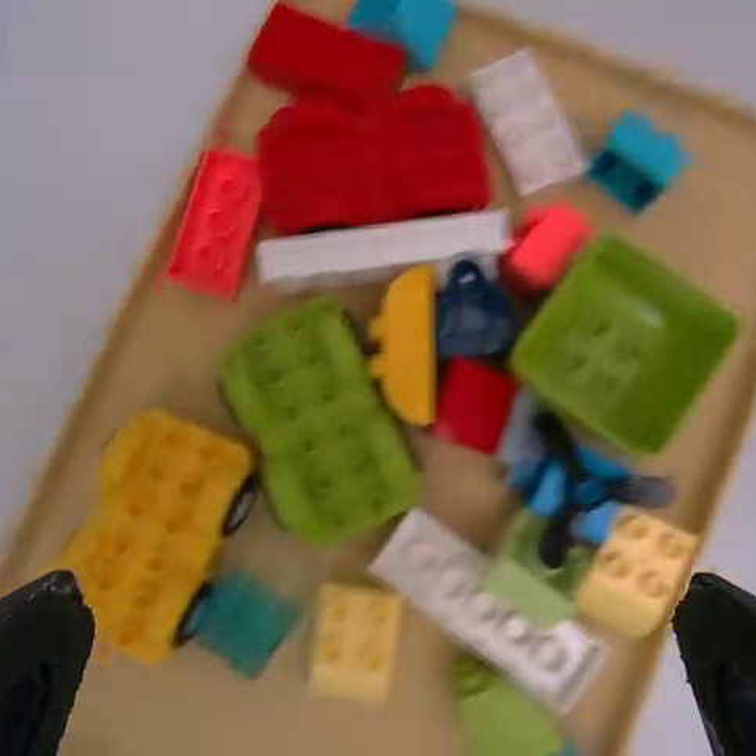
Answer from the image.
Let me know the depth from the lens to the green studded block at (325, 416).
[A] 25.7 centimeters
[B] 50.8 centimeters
A
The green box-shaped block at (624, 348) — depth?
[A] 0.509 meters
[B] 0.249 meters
B
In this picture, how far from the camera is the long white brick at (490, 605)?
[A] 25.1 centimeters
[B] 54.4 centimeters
A
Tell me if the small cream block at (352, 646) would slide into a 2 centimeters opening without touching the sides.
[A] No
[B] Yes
A
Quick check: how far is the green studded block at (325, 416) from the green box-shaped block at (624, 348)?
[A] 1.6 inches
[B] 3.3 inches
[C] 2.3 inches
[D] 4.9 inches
D
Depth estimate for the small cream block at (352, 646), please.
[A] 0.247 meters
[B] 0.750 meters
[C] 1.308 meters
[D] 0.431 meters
A
